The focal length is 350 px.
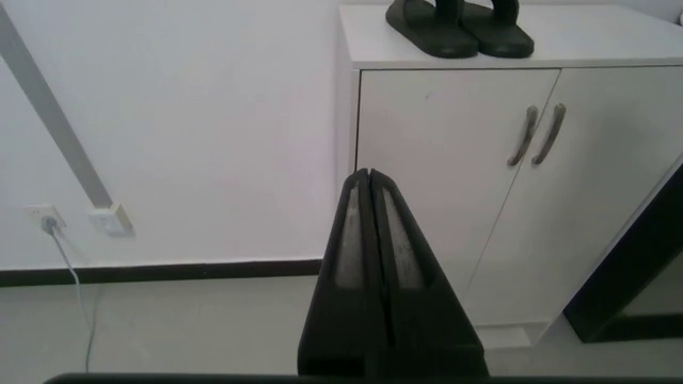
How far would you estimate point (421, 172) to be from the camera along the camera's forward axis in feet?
1.499

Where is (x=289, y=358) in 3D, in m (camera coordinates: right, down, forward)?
(-0.113, 0.379, 0.801)

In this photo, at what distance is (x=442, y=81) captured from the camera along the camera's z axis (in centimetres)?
37.8

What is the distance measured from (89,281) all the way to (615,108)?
1.188 m

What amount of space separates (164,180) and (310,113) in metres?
0.354

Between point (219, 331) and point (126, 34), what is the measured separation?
679mm

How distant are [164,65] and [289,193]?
0.351 metres

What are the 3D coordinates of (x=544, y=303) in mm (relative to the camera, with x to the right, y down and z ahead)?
(437, 227, 721)

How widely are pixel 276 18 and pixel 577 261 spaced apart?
27.04 inches

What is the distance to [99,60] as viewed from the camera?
0.589m

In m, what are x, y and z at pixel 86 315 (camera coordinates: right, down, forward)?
(-0.645, 0.306, 0.880)

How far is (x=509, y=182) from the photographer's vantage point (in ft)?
1.601

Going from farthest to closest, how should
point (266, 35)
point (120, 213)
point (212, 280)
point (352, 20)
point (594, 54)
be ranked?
point (212, 280)
point (120, 213)
point (266, 35)
point (352, 20)
point (594, 54)

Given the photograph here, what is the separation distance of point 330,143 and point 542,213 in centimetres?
40.3

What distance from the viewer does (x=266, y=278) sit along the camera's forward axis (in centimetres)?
96.4

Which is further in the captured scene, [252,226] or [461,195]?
[252,226]

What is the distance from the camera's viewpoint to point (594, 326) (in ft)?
2.720

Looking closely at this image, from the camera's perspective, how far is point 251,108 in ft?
2.164

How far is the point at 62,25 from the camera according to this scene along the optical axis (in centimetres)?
55.4

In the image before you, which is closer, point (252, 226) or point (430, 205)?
point (430, 205)

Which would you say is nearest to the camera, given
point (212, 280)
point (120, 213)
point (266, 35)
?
point (266, 35)

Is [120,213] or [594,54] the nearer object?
[594,54]

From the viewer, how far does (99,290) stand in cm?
92.2
